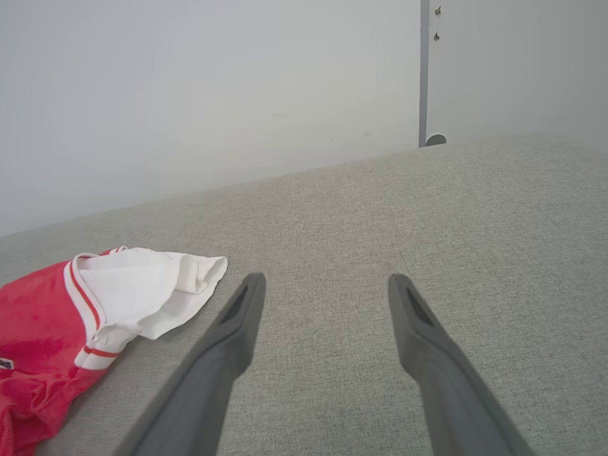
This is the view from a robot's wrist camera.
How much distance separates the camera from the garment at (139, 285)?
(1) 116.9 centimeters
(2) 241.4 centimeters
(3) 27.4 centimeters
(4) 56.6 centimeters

(3)

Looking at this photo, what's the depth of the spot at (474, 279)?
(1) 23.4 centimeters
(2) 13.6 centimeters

(1)

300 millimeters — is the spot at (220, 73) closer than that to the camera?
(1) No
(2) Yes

(1)

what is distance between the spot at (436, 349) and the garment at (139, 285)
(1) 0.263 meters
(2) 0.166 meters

(1)

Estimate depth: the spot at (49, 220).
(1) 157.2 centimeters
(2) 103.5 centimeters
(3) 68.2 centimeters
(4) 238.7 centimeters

(3)

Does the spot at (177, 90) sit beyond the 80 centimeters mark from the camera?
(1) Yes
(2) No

(2)

